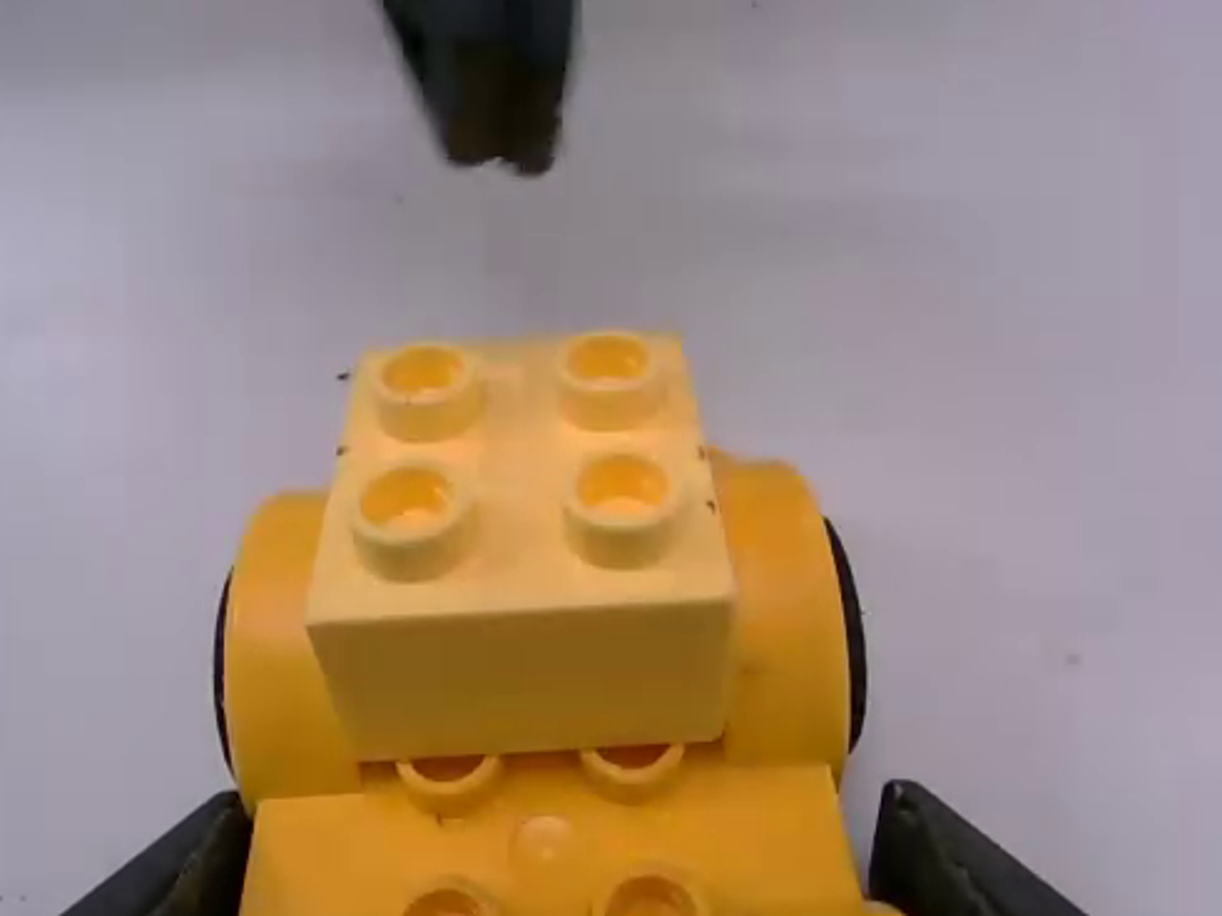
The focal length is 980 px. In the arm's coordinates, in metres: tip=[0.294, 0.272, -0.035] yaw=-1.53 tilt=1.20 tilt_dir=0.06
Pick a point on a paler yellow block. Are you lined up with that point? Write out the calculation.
Paler yellow block: at (526, 675)
Going straight down, the gripper lands at: (573, 844)
Offset right in the picture: about -0.003 m
Offset up in the picture: about 0.000 m
Picture right, in the arm's axes = (cos(yaw), sin(yaw)) = (cos(-1.53), sin(-1.53)) = (0.041, -0.999)
Picture up, in the arm's axes = (-sin(yaw), cos(yaw)) = (0.999, 0.041)
Move = offset right * picture right + offset up * picture up = -0.003 * (0.041, -0.999) + 0.000 * (0.999, 0.041) = (0.000, 0.003) m
Target = tip + move = (0.294, 0.272) + (0.000, 0.003) = (0.294, 0.275) m
Distance to move = sqrt(0.000^2 + 0.003^2) = 0.003 m
Lined up (within 0.02 m)? 0.003 < 0.02, so yes
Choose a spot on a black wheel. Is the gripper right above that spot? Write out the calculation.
Black wheel: at (854, 638)
Going straight down, the gripper lands at: (573, 844)
Offset right in the picture: about 0.028 m
Offset up in the picture: about 0.014 m
Picture right, in the arm's axes = (cos(yaw), sin(yaw)) = (cos(-1.53), sin(-1.53)) = (0.041, -0.999)
Picture up, in the arm's axes = (-sin(yaw), cos(yaw)) = (0.999, 0.041)
Move = offset right * picture right + offset up * picture up = 0.028 * (0.041, -0.999) + 0.014 * (0.999, 0.041) = (0.015, -0.027) m
Target = tip + move = (0.294, 0.272) + (0.015, -0.027) = (0.309, 0.245) m
Distance to move = sqrt(0.015^2 + (-0.027)^2) = 0.031 m
Lined up (within 0.02 m)? 0.031 >= 0.02, so no
